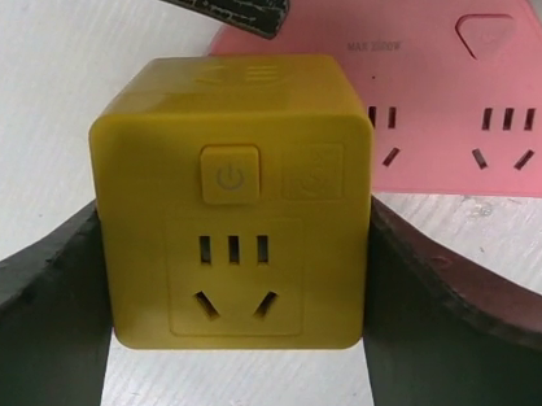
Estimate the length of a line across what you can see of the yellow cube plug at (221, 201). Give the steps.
Real size ≈ 5.6 cm
Endpoints: (97, 201), (370, 201)
Size in pixels = 370 - 97 = 273 px
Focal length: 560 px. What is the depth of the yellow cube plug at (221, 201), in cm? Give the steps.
Distance = focal length × real size / size in pixels = 560 × 5.6 / 273 = 11.5 cm
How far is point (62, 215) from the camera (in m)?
0.248
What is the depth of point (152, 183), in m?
0.114
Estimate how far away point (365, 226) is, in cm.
11.6
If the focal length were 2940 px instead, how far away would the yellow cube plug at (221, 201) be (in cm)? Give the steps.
Distance = focal length × real size / size in pixels = 2940 × 5.6 / 273 = 60.3 cm
